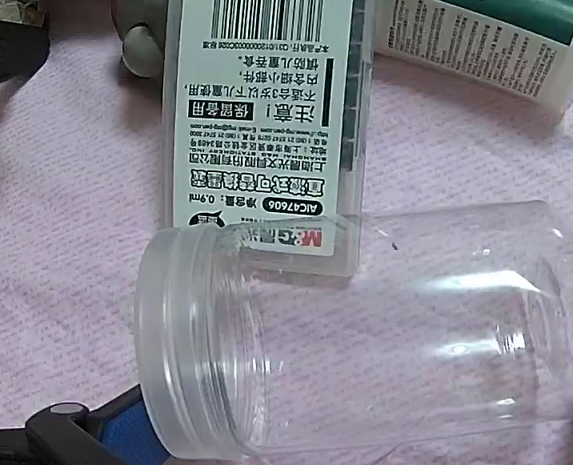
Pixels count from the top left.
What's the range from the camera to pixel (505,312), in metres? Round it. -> 0.14
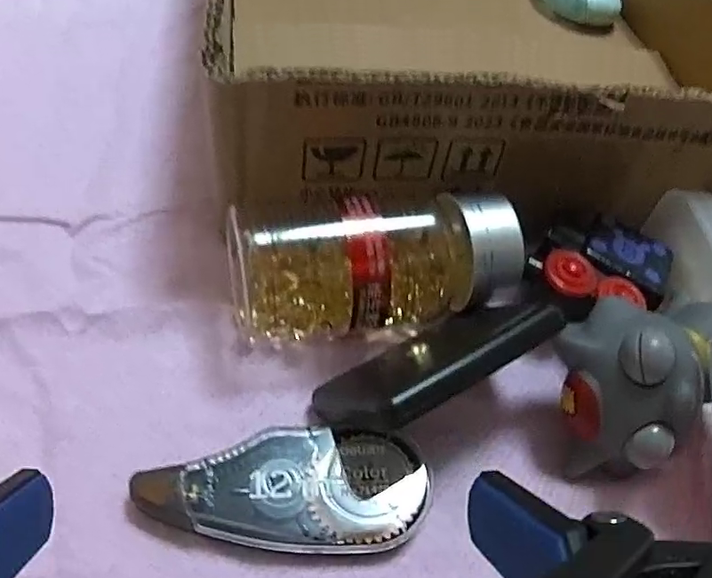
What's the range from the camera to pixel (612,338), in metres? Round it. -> 0.19
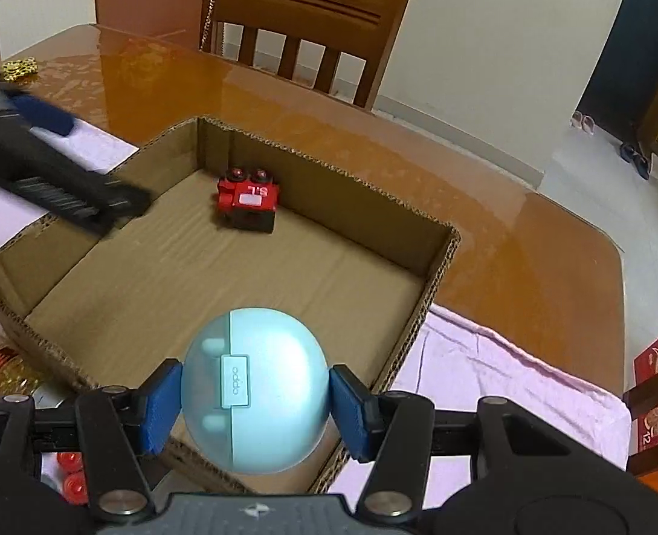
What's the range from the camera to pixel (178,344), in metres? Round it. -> 0.29
